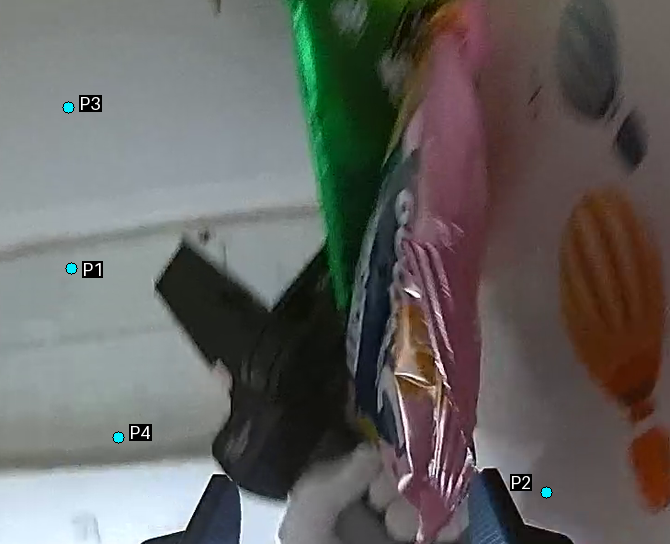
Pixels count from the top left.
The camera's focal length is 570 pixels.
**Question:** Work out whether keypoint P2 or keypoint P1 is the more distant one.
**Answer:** keypoint P1

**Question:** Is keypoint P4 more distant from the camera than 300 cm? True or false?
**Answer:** false

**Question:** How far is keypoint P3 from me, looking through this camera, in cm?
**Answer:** roughly 183 cm

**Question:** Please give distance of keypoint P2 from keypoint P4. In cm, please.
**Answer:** roughly 178 cm

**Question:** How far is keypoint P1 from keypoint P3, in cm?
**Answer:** roughly 59 cm

